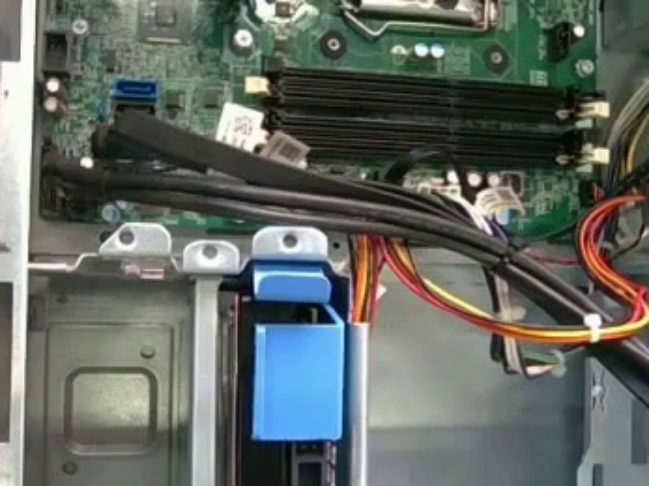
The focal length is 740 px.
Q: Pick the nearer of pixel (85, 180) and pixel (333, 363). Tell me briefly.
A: Pixel (333, 363) is closer to the camera.
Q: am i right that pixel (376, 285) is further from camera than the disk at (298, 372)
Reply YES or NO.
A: YES.
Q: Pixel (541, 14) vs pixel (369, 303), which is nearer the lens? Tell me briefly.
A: Closer: pixel (369, 303)
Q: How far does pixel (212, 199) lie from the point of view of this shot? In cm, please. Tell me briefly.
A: Depth: 23.6 cm.
